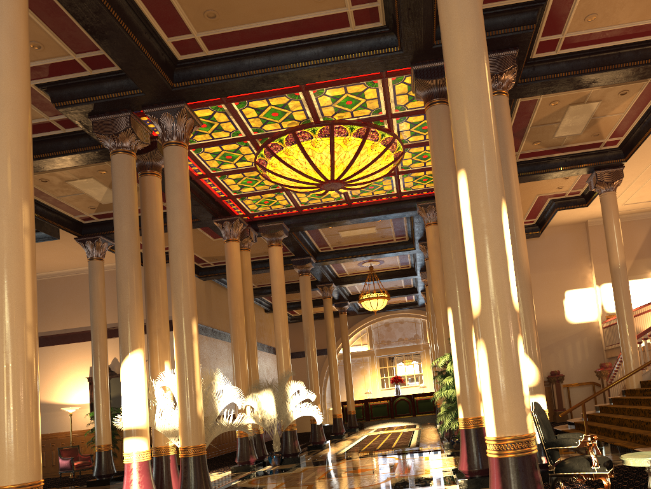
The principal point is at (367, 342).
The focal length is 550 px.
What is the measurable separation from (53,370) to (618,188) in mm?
17329

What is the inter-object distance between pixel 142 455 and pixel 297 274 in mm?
13366

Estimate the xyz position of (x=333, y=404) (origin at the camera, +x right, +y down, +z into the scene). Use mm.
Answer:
(-1306, 2309, 20784)

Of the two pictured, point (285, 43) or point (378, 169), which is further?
point (378, 169)

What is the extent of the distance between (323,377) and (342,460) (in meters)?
16.9

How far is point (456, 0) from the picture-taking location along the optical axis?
4332mm

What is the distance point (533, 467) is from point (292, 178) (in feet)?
27.5

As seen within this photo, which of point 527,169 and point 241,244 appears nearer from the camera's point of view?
point 527,169

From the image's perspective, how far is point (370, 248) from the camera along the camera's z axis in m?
17.7

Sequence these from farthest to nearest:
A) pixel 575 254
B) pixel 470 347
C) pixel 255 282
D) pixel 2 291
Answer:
pixel 255 282
pixel 575 254
pixel 470 347
pixel 2 291

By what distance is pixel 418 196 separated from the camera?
13.7 meters

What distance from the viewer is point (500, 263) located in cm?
410

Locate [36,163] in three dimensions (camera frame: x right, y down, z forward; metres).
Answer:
(-5.74, -3.06, 9.47)

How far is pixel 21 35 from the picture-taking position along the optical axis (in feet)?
15.9

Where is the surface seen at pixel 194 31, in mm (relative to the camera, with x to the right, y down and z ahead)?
(-2287, -3972, 7056)

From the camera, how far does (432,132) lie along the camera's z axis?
7839 mm

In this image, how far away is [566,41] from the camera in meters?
8.13

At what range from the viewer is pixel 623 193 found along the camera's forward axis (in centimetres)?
1563

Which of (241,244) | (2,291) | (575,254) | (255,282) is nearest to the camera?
(2,291)

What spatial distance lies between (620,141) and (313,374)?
10065mm

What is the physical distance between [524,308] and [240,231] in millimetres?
8097

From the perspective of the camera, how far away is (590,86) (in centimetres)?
886

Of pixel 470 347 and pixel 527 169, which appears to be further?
pixel 527 169
